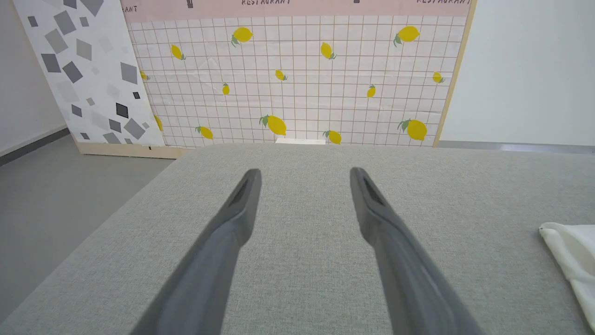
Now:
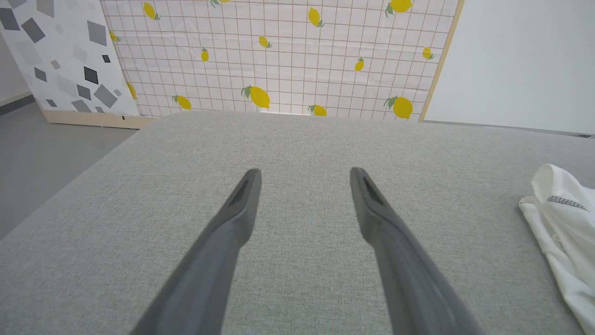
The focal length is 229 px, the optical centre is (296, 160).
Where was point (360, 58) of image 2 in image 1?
[372, 85]
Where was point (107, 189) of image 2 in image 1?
[148, 222]
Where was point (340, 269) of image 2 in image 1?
[365, 297]
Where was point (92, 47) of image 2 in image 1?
[124, 85]
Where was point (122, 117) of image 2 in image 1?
[149, 147]
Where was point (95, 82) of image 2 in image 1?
[126, 116]
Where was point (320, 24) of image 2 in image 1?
[332, 56]
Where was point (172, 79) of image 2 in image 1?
[196, 111]
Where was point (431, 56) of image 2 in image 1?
[442, 79]
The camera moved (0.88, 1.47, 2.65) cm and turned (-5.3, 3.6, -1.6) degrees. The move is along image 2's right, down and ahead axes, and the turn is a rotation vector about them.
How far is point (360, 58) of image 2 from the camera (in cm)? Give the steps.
In image 1: (372, 85)
Lens distortion: small
Corrected for the turn = (372, 85) rotated by (5.3, -3.6, 1.6) degrees = (361, 64)
Shift in y = 64 - 58 = 6 px, too small to triangulate
Depth ~ 84.5 cm
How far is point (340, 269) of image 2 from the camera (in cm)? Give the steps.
In image 1: (365, 297)
Lens distortion: small
Corrected for the turn = (365, 297) rotated by (5.3, -3.6, 1.6) degrees = (343, 269)
Shift in x = 343 - 340 = 3 px, too small to triangulate
Depth ~ 19.4 cm
